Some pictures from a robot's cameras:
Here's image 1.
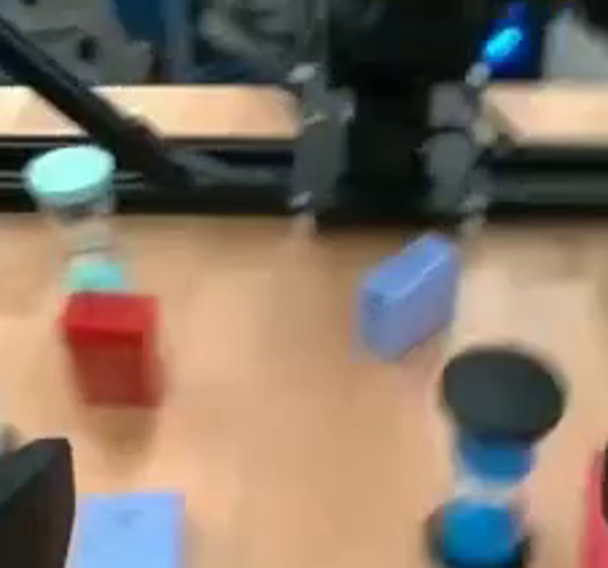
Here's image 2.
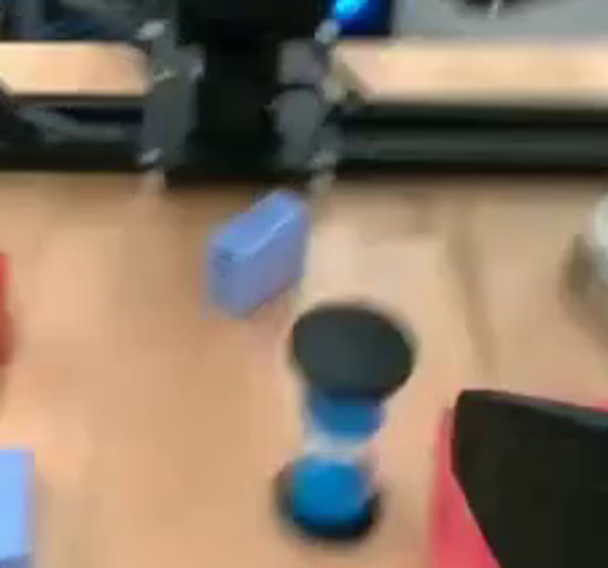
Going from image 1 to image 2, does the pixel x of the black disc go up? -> No.
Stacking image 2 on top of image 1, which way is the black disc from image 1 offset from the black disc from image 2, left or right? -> Right.
